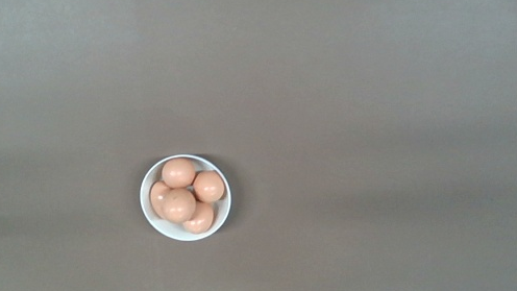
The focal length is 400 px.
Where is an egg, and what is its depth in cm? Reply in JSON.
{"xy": [210, 185], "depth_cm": 51.7}
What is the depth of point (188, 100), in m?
0.539
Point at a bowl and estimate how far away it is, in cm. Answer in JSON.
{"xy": [172, 229], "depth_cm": 54.8}
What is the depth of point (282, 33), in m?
0.508
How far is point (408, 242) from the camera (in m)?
0.579
